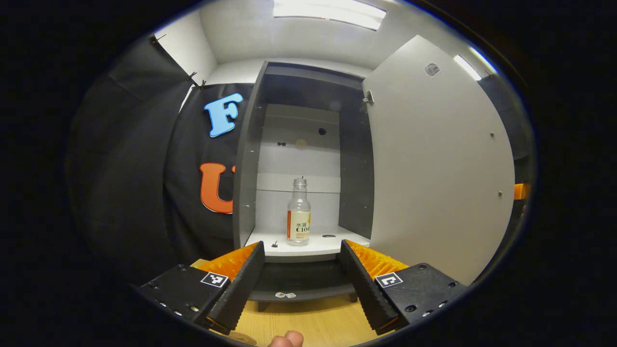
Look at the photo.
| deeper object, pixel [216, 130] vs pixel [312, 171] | pixel [216, 130] |
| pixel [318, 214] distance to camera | 59.5 cm |
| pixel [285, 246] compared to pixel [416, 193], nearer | pixel [416, 193] |
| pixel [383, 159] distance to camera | 35.1 cm |
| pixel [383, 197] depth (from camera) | 34.1 cm |
